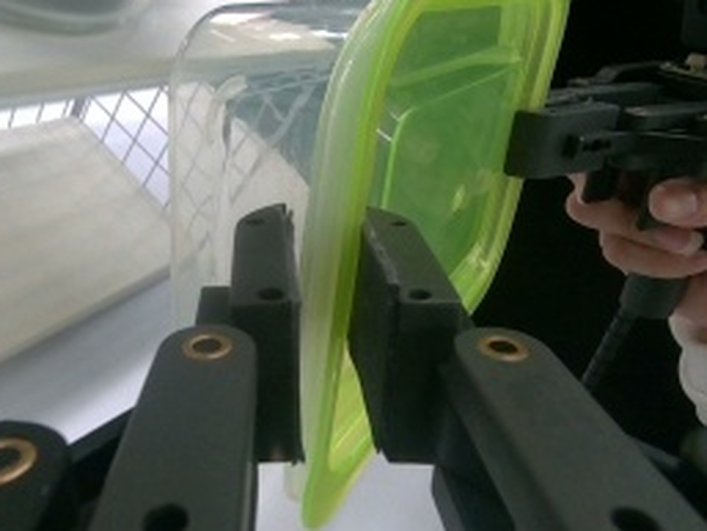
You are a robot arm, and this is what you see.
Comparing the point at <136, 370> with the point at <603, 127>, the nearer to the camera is the point at <603, 127>.
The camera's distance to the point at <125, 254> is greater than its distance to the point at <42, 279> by 56mm.
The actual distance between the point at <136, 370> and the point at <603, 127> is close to 290mm.
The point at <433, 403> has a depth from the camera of 88mm.
